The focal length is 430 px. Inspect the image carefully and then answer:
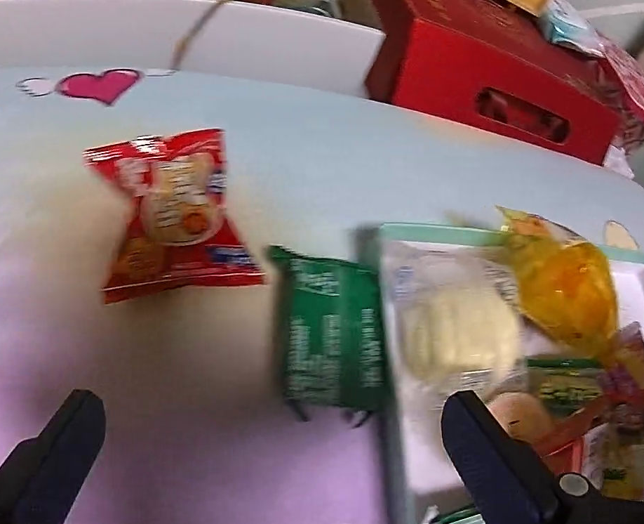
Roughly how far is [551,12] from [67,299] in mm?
644

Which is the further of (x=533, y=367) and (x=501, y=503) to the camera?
(x=533, y=367)

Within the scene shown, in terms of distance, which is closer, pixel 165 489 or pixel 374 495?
pixel 165 489

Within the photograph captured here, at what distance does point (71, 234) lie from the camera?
0.19 m

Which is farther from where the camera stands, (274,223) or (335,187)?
(335,187)

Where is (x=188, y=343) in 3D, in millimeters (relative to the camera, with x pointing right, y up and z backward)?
(-60, -37, -186)

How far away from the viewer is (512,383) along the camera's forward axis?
187 millimetres

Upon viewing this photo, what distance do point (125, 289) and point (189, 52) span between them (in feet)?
0.71

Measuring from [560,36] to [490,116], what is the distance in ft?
0.69

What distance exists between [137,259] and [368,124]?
20.5 cm

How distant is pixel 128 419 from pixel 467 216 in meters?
0.24

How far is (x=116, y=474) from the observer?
0.15 metres

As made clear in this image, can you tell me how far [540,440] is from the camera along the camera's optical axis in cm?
16.0

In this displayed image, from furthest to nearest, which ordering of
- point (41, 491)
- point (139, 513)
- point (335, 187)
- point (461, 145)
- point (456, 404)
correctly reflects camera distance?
point (461, 145), point (335, 187), point (139, 513), point (456, 404), point (41, 491)

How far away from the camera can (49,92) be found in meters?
0.23

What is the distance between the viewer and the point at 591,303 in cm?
20.8

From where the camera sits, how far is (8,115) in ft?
0.69

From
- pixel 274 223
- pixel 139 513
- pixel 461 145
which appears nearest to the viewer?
pixel 139 513

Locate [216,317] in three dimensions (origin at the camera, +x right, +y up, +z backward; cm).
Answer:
(-4.9, -2.6, -19.7)

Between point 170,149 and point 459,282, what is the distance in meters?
0.16

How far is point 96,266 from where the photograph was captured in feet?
0.62

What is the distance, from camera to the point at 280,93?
11.73 inches

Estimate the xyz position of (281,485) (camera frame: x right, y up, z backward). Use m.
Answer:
(-0.015, -0.096, -0.168)
